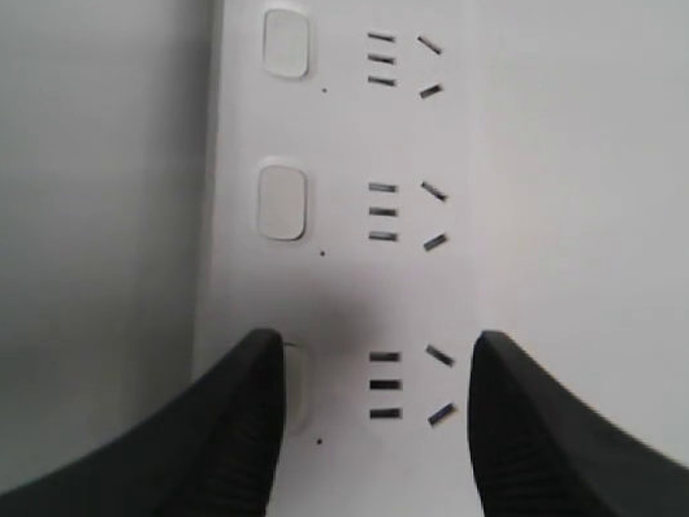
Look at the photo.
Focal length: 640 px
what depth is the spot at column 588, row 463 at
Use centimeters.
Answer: about 7.3 cm
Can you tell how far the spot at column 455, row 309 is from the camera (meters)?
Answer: about 0.164 m
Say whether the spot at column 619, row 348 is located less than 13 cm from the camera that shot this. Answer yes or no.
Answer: no
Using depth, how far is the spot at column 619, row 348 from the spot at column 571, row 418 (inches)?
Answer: about 5.6 in
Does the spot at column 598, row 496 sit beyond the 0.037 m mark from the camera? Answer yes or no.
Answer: yes
